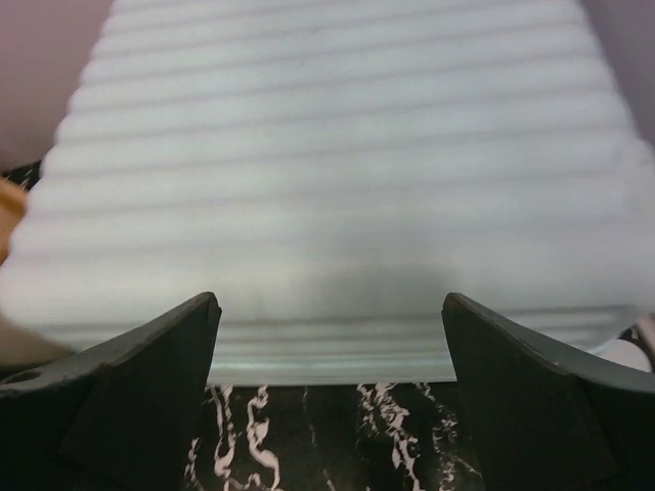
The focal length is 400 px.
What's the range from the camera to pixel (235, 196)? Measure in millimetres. 232 mm
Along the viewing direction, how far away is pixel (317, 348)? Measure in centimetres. 26.2 cm
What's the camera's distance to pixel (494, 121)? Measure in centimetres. 23.0 cm
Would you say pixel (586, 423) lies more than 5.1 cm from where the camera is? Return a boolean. True
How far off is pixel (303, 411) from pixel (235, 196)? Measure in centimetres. 26.8 cm
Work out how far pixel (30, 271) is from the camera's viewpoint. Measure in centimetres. 23.6 cm
